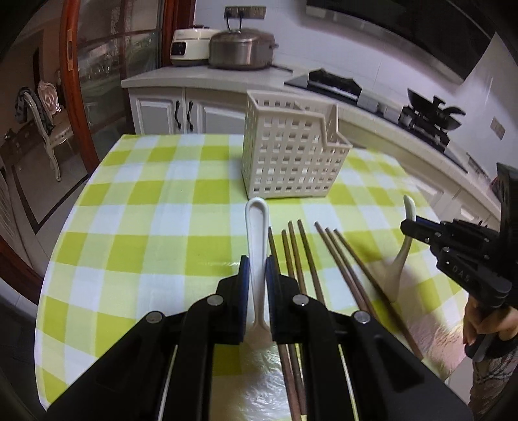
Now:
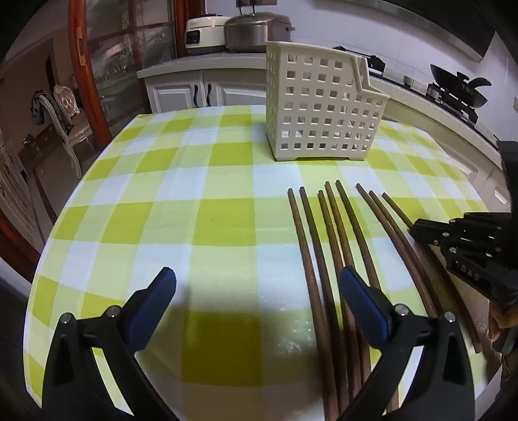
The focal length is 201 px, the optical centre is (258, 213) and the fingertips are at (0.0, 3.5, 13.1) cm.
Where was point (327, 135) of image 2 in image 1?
[293, 181]
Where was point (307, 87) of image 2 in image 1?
[279, 144]
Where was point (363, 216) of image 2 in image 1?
[317, 251]
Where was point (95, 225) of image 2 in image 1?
[97, 253]
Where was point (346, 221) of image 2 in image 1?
[303, 255]
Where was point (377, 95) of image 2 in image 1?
[341, 147]
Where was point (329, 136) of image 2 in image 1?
[294, 181]
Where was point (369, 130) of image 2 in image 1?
[331, 174]
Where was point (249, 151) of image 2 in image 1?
[226, 189]
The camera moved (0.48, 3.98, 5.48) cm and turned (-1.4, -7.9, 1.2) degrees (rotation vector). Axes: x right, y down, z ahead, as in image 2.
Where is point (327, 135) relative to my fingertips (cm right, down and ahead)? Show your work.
Same point in image 1: (293, 181)
Lens distortion: too large to triangulate
Depth by eye ≈ 22.5 cm
Right of the camera ≈ 8.6 cm
Down from the camera ≈ -9.6 cm
From the fingertips = (right, down, depth) - fingertips = (8.6, -9.6, 22.5) - (0.0, 3.5, 13.1) = (8.6, -13.1, 9.4) cm
Between the fingers? no
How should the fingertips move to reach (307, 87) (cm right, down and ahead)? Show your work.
Same point in image 1: (279, 144)
Lens distortion: too large to triangulate
Depth by eye ≈ 17.4 cm
Right of the camera ≈ 5.1 cm
Down from the camera ≈ -13.1 cm
From the fingertips = (right, down, depth) - fingertips = (5.1, -13.1, 17.4) - (0.0, 3.5, 13.1) = (5.1, -16.6, 4.3) cm
Between the fingers? no
